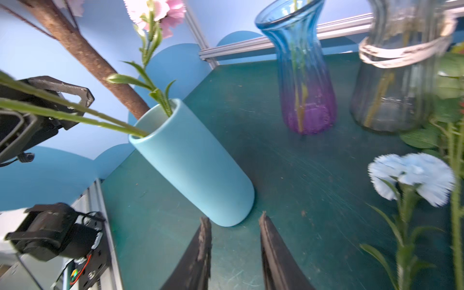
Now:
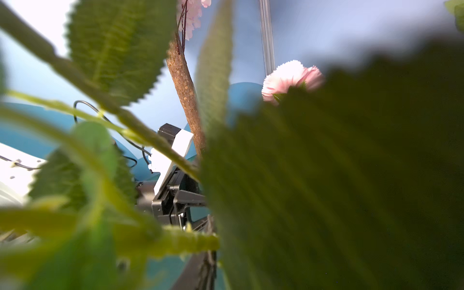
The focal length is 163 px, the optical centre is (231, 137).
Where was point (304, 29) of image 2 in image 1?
out of view
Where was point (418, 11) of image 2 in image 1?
out of view
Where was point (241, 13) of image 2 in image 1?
out of view
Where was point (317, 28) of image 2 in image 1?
out of view
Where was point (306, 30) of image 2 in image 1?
out of view
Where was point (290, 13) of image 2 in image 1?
out of view
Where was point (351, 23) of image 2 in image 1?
out of view
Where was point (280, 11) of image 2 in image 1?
out of view
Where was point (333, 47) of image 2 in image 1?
out of view
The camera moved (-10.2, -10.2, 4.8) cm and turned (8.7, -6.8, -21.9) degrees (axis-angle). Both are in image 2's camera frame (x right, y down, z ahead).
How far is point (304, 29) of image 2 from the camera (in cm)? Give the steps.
In image 1: out of view, so can't triangulate
Depth by eye: about 60.0 cm
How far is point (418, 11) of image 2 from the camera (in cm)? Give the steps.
In image 1: out of view, so can't triangulate
Depth by eye: about 35.7 cm
